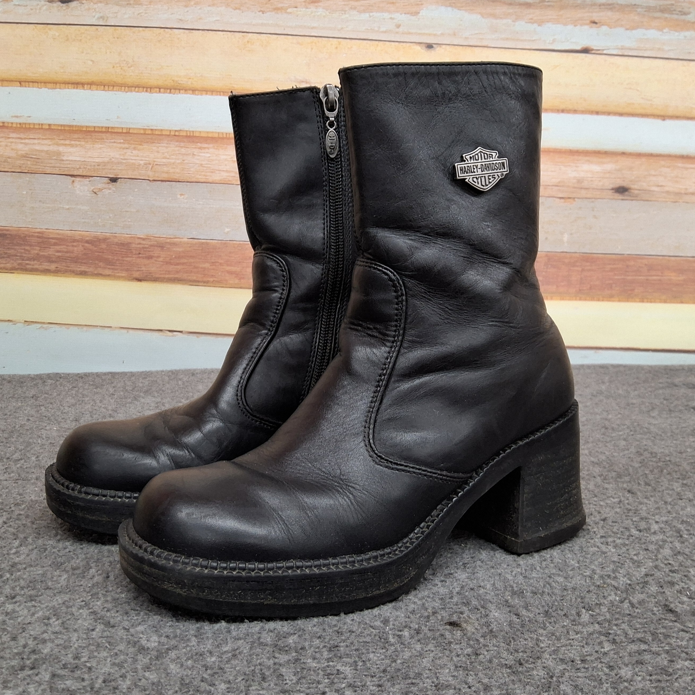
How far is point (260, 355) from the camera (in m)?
0.37
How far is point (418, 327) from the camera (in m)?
0.29
